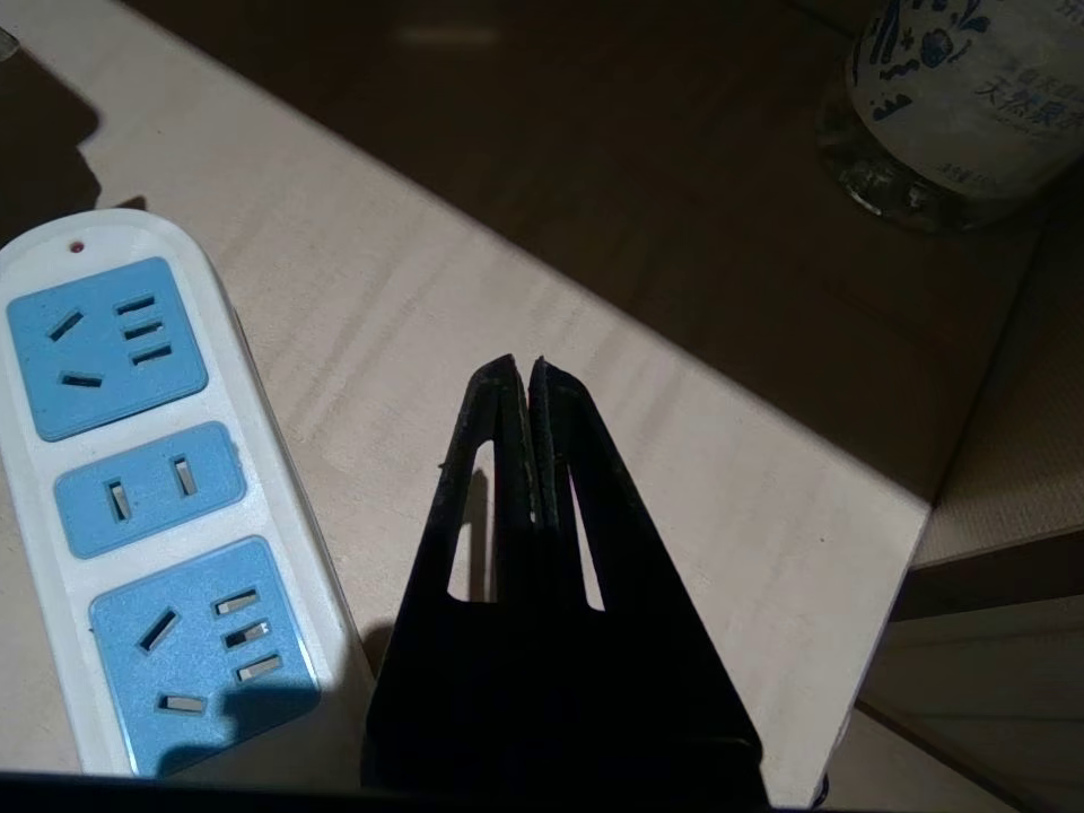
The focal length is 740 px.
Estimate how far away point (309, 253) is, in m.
0.199
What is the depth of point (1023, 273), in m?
0.216
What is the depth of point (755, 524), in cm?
18.1
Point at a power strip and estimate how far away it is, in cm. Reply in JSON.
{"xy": [195, 613], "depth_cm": 13.3}
